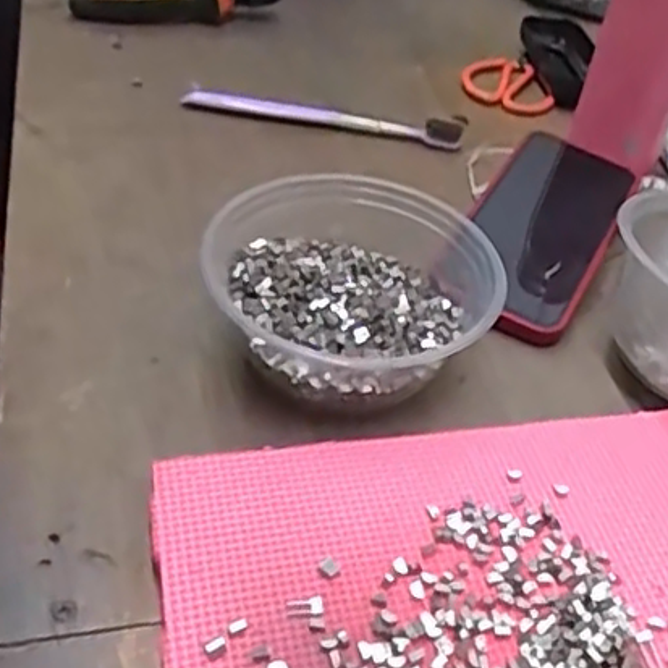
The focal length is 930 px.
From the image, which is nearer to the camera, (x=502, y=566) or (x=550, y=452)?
(x=502, y=566)

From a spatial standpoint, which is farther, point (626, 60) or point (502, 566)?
point (626, 60)

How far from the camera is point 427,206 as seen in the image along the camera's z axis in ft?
1.641

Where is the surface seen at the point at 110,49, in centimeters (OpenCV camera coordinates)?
(-16.0, -20.5, 67.9)

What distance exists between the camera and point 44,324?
45.9cm

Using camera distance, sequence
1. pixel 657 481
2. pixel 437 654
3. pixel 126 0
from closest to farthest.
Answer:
pixel 437 654 < pixel 657 481 < pixel 126 0

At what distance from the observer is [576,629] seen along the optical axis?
1.126 ft

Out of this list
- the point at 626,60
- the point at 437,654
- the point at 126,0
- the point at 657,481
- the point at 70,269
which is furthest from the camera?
the point at 126,0

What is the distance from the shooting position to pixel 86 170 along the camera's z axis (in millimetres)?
580

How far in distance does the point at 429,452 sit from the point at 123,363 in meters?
0.148

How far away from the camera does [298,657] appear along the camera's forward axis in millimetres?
326

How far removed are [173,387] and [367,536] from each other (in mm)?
124

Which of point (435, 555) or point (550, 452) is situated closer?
point (435, 555)

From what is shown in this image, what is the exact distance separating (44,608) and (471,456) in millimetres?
178

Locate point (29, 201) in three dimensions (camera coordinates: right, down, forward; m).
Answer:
(-0.168, -0.074, 0.528)

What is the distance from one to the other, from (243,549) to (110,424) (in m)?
0.096

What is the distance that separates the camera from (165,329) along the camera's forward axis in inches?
17.86

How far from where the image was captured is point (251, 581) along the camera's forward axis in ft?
1.141

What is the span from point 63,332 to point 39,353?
1.6cm

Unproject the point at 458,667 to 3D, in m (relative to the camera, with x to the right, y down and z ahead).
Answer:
(0.044, 0.118, 0.327)

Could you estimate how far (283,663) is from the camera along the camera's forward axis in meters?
0.323

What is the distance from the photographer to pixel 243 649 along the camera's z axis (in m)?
0.326

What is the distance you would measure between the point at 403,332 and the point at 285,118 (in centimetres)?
25.5
